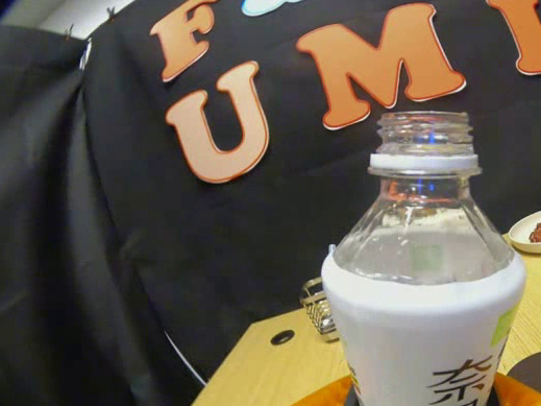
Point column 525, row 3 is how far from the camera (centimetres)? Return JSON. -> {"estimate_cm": 58.7}
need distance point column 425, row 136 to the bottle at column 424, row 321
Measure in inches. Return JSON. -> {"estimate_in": 2.2}
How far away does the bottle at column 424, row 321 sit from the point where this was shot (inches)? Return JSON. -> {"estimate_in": 2.7}
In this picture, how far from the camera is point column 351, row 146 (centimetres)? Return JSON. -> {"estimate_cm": 75.4}
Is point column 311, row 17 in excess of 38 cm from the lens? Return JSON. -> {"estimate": true}
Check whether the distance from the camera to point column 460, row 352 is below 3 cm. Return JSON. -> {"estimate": false}
